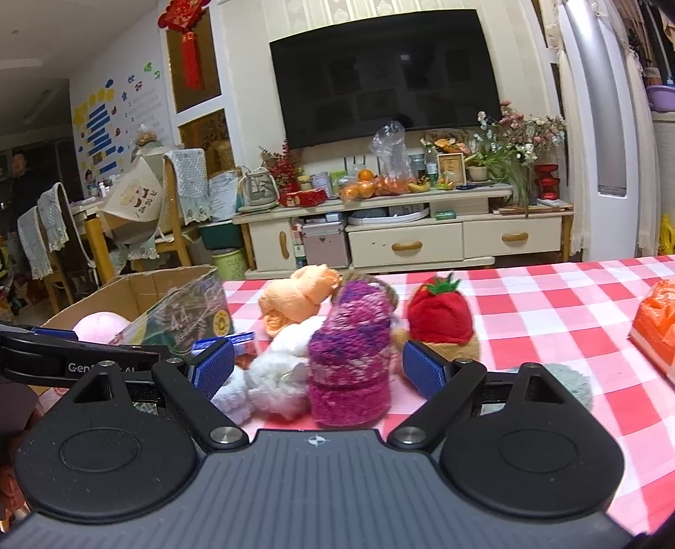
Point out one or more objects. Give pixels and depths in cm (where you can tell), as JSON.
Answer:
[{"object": "red strawberry-shaped plush", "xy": [441, 320], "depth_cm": 22.6}, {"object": "purple-and-magenta knitted hat", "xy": [349, 359], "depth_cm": 21.1}, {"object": "grey-green knitted ball", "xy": [575, 384]}]

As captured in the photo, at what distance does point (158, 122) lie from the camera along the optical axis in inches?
70.43

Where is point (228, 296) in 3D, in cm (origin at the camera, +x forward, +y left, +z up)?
(54.7, 16.8, -5.5)

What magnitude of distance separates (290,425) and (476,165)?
1.446 meters

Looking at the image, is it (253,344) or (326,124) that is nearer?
(253,344)

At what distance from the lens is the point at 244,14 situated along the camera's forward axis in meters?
1.380

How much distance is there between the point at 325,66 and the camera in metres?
1.368

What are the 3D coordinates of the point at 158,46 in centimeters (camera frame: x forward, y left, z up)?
(157.0, 115.2, 154.1)

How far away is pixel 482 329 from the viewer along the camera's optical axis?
31.2 cm

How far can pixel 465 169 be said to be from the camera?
4.252 ft

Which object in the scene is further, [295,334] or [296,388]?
[295,334]

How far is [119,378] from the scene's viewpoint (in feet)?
0.229

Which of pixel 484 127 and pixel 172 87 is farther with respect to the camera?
pixel 172 87

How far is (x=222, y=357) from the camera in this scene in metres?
0.111

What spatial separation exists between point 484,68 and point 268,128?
3.943 feet

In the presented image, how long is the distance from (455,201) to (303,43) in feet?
3.673

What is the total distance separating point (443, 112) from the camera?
1.303 m

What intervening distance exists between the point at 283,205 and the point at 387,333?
1.355 m
